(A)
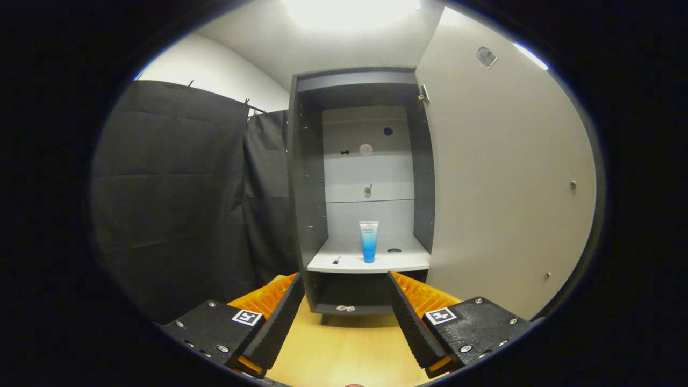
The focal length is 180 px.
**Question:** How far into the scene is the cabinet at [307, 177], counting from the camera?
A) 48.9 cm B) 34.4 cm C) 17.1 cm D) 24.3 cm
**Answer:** A) 48.9 cm

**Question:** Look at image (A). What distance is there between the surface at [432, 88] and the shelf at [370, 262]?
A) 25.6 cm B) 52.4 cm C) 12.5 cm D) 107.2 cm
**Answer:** B) 52.4 cm

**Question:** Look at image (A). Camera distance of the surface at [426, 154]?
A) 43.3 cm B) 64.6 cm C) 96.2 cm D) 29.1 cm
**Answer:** A) 43.3 cm

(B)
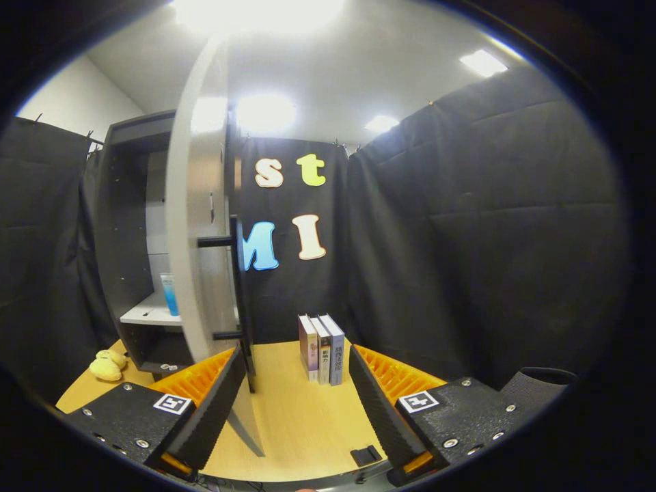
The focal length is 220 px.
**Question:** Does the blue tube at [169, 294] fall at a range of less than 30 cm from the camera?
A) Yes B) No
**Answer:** B) No

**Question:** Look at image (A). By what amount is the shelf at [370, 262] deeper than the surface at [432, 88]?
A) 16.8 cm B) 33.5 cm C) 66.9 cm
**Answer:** A) 16.8 cm

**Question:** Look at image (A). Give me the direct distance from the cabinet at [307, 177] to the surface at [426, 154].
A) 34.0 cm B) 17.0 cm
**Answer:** A) 34.0 cm

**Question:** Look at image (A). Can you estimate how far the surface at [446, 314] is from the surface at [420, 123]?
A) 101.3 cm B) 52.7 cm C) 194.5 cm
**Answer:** B) 52.7 cm

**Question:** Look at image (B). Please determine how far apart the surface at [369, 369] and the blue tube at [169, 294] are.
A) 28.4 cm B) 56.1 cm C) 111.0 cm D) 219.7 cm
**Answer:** B) 56.1 cm

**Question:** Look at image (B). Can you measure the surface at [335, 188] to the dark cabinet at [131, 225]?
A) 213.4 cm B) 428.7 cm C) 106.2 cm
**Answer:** C) 106.2 cm

